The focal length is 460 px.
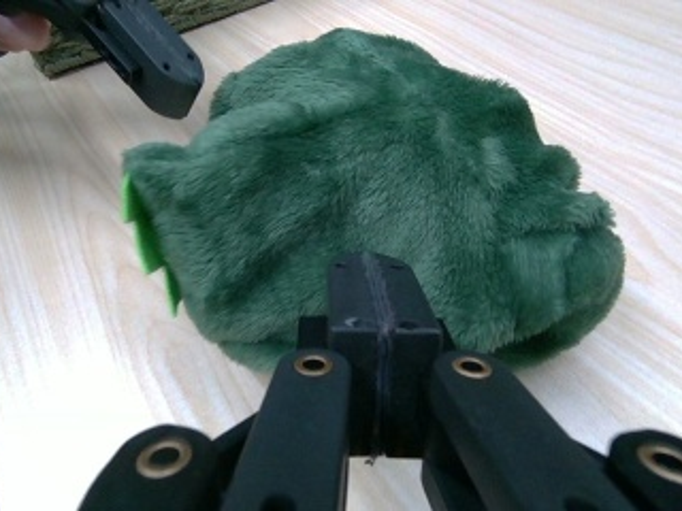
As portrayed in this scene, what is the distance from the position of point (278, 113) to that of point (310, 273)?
0.125 ft

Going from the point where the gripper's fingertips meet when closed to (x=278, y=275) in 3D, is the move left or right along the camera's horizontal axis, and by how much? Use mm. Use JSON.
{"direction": "left", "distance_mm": 18}

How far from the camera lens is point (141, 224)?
0.373ft

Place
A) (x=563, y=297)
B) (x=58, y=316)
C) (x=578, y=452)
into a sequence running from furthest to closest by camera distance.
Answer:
(x=58, y=316) → (x=563, y=297) → (x=578, y=452)

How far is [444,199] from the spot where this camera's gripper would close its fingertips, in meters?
0.041

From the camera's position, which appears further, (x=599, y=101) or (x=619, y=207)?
(x=599, y=101)

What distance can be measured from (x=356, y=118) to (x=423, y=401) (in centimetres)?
7.3

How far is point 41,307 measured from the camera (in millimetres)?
193

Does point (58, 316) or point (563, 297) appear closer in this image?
point (563, 297)

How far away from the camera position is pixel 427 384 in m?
0.071

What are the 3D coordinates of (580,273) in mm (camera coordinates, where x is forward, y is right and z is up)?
(129, 65, -5)

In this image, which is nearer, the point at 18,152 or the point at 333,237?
the point at 333,237

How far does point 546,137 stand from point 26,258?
265 millimetres

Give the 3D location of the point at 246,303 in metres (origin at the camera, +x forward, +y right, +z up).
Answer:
(0.108, -0.022, -0.011)

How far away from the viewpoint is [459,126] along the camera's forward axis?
133 mm

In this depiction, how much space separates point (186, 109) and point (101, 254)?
3.30 inches

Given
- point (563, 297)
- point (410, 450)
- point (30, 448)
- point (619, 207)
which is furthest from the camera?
point (619, 207)

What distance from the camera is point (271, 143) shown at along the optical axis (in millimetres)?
107

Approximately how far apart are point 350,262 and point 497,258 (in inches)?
2.33

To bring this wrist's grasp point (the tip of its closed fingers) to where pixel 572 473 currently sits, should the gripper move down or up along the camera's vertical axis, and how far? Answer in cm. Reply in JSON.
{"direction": "down", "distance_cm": 1.6}

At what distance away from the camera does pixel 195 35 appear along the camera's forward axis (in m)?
0.337

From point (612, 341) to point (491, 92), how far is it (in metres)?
0.105

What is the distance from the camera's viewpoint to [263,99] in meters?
0.121

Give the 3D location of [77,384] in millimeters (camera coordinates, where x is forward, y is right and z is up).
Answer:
(171, -100, -49)

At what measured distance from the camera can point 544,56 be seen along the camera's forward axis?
11.49 inches

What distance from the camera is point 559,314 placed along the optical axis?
0.123m

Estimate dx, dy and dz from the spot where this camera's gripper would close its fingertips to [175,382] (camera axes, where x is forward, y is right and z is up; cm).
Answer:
(5.7, -6.5, -4.1)
